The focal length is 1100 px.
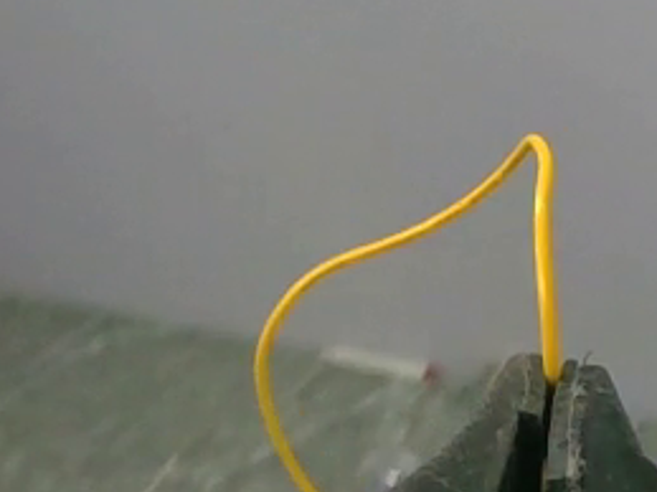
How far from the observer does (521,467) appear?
102 mm

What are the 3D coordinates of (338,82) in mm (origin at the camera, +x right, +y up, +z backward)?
(10, 118, -820)

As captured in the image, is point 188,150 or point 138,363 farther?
point 138,363

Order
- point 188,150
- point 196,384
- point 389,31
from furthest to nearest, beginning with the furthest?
point 196,384 → point 188,150 → point 389,31

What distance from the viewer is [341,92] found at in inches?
32.41

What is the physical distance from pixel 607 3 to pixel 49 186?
0.55m

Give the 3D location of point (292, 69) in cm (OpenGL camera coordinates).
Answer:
(-2.2, 12.8, -83.2)

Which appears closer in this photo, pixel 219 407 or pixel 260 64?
pixel 260 64

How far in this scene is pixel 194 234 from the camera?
988 millimetres

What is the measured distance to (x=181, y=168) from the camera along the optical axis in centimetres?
94.8

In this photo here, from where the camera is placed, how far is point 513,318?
871mm

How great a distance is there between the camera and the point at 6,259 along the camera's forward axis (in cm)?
113.4

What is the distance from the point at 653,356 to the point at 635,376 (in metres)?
0.03

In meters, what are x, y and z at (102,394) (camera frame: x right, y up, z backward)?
(-0.182, -0.126, -1.004)

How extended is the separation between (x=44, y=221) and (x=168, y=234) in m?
0.13

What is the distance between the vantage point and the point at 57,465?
94.7cm

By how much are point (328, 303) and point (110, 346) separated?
8.51 inches

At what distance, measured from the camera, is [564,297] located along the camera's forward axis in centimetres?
83.4

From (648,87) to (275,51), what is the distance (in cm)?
27.9

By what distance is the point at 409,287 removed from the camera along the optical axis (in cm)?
90.8

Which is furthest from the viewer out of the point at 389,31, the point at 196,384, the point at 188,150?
the point at 196,384

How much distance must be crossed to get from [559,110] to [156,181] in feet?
1.23
